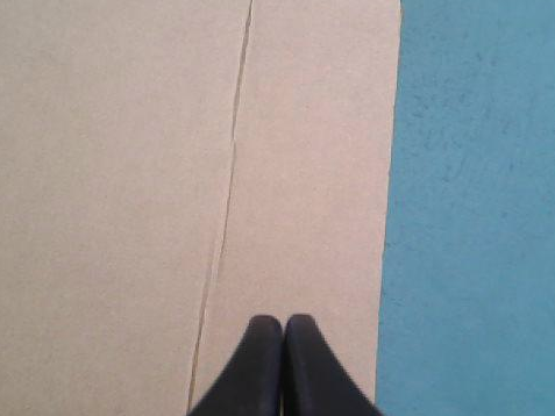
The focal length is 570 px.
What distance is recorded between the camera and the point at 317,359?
0.099 metres

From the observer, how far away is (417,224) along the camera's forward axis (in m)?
0.355

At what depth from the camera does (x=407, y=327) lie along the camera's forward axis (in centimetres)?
33.9

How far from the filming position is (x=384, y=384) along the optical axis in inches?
12.98

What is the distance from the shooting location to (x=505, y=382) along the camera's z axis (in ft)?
1.101

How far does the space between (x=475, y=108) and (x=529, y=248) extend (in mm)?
96

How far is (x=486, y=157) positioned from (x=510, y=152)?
16 mm

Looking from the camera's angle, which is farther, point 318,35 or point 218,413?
point 318,35

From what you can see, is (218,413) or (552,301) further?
(552,301)

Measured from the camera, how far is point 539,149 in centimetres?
37.4

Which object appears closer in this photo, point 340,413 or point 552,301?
point 340,413

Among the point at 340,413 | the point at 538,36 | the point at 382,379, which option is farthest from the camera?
the point at 538,36

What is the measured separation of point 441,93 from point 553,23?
3.86 inches

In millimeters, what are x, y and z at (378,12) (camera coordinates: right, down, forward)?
(68, -132, 388)

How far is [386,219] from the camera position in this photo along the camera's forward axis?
1.163 ft

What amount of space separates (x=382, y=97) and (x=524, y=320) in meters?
0.162

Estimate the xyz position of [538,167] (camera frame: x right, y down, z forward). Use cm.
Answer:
(16.6, -2.6, 37.1)

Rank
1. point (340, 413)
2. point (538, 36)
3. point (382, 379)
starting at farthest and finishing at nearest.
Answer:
1. point (538, 36)
2. point (382, 379)
3. point (340, 413)

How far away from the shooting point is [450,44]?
0.388 meters

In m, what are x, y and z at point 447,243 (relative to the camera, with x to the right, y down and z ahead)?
(0.104, 0.022, 0.354)

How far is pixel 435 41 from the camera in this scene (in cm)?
38.8

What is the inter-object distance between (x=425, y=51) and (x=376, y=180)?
0.099 meters

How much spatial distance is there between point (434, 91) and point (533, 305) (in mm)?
147
